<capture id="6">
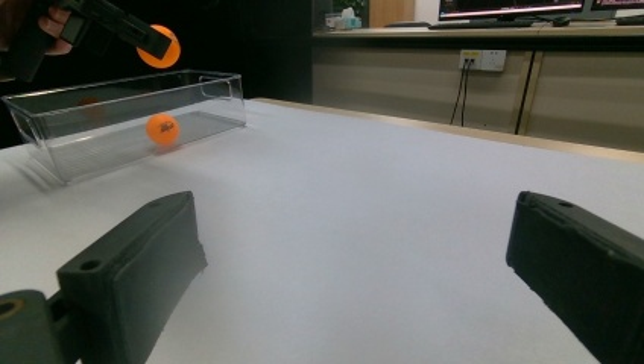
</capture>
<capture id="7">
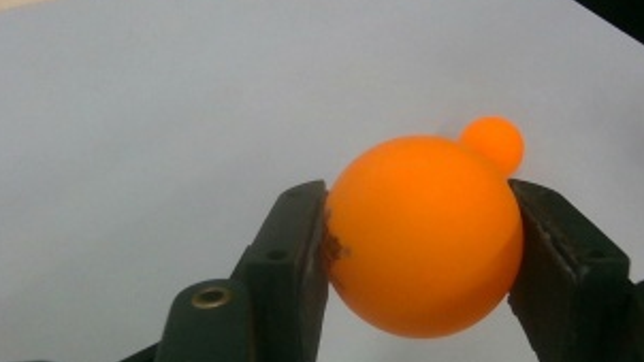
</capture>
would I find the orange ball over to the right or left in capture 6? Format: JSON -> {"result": "left"}
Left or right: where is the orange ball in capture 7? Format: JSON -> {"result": "right"}
